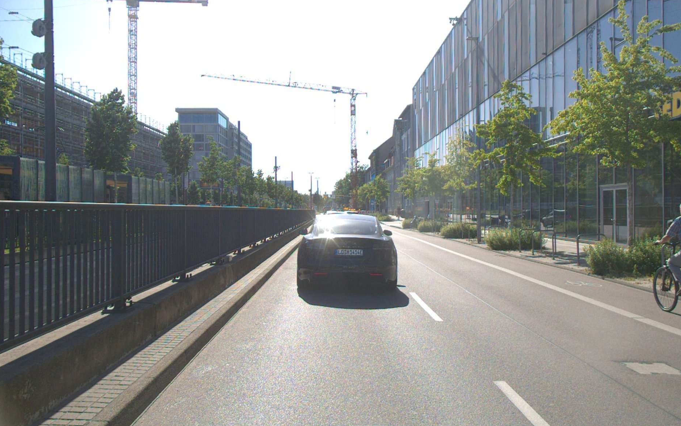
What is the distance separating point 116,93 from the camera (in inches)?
978

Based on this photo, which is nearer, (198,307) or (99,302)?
(99,302)

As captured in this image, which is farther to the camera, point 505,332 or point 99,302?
point 505,332

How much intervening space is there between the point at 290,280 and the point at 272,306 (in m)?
3.54

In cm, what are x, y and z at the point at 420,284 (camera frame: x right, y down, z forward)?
(171, 146, 1261)

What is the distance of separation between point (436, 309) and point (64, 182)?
1817cm

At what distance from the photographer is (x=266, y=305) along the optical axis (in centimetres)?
959

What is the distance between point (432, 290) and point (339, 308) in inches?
106

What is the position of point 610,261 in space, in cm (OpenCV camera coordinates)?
(693, 119, 1502)

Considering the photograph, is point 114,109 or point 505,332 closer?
point 505,332

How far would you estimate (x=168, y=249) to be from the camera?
24.3 feet

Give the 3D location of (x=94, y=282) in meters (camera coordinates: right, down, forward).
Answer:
(-2.13, 0.58, 5.13)

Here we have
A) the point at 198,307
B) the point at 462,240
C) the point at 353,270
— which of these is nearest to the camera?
the point at 198,307

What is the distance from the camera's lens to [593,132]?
48.3 ft

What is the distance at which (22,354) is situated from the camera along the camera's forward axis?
4097 mm

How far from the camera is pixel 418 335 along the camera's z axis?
7.44 meters

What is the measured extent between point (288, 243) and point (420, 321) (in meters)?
15.9

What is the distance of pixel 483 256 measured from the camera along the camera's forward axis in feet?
68.0

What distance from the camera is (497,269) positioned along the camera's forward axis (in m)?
15.9

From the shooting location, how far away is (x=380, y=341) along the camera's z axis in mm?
7046

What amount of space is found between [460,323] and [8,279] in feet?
19.7

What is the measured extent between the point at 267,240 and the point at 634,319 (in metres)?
12.1

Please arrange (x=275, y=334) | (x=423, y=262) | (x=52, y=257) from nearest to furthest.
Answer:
(x=52, y=257)
(x=275, y=334)
(x=423, y=262)
